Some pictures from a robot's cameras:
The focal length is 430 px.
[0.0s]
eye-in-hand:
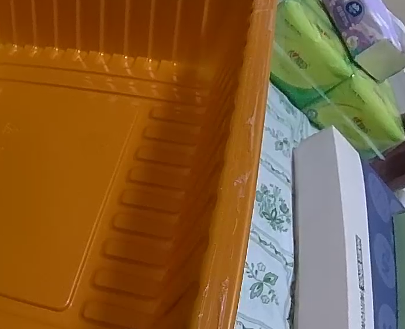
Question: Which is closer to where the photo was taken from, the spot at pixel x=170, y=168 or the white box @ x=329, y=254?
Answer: The spot at pixel x=170, y=168

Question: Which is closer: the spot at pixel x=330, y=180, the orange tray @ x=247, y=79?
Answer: The orange tray @ x=247, y=79

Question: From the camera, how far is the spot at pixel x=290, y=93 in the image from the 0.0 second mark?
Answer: 54.9 cm

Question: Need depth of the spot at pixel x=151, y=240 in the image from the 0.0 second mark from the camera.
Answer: 19.0 cm

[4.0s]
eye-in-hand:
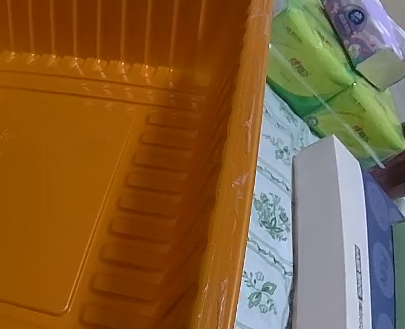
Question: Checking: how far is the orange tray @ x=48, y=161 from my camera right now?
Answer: 21.7 cm

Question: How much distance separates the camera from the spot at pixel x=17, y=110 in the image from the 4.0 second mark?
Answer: 23.8 cm

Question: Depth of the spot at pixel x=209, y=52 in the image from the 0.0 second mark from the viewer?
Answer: 25.9 cm

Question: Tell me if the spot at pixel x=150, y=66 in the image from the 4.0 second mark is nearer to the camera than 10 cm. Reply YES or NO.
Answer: NO

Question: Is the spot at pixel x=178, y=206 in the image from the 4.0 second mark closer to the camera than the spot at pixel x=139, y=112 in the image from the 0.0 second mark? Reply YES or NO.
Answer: YES

